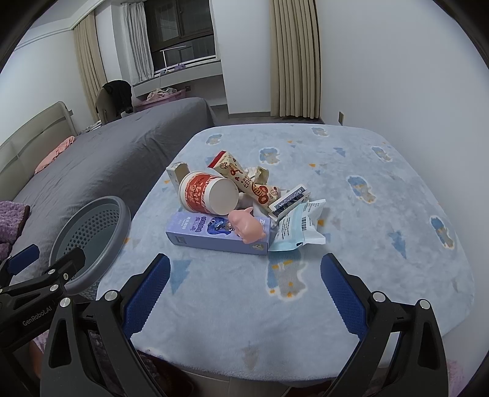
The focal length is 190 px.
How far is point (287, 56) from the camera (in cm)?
138.1
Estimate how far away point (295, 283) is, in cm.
22.1
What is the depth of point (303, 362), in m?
0.147
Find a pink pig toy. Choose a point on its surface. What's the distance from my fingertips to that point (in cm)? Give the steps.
Where the fingertips would meet: pixel (247, 260), depth ≈ 12.9 cm
Pink pig toy: pixel (246, 226), depth ≈ 22.1 cm
Ahead = object depth - fingertip depth = 22.1 - 12.9 = 9.2 cm
Right of the fingertips ≈ -0.1 cm
Down from the fingertips ≈ -1.6 cm
Straight-line distance = sqrt(ahead^2 + right^2 + down^2) = sqrt(9.2^2 + (-0.1)^2 + (-1.6)^2) = 9.3 cm
